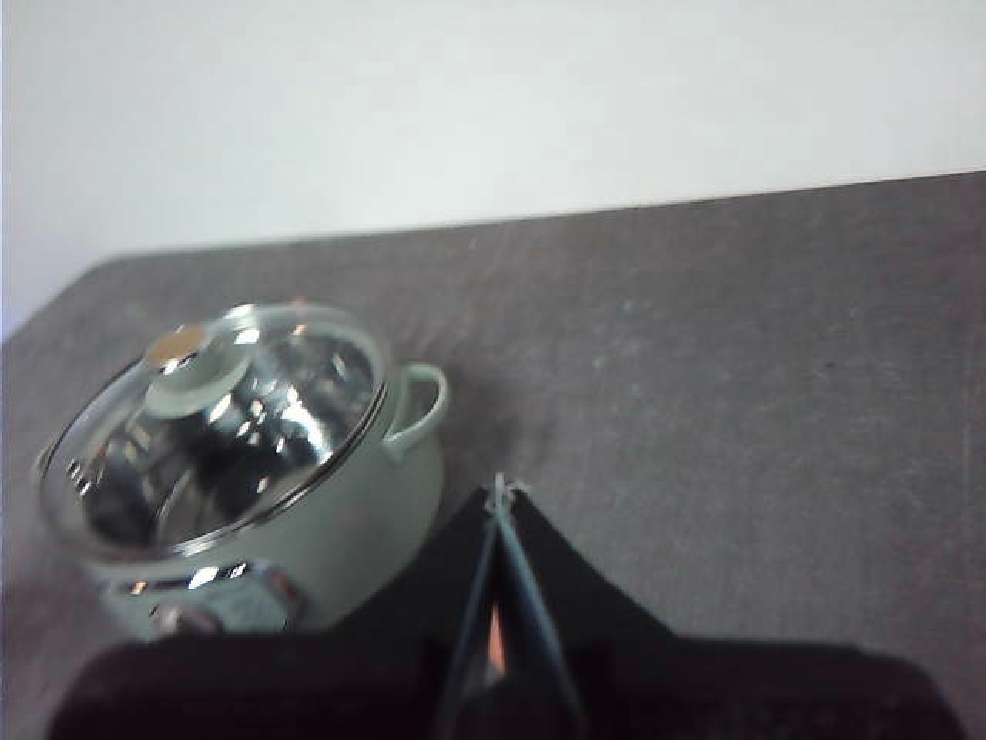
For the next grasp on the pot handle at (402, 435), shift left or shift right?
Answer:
left
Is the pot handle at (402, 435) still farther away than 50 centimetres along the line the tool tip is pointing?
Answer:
no
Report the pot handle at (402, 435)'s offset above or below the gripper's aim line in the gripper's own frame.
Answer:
12.2 centimetres down
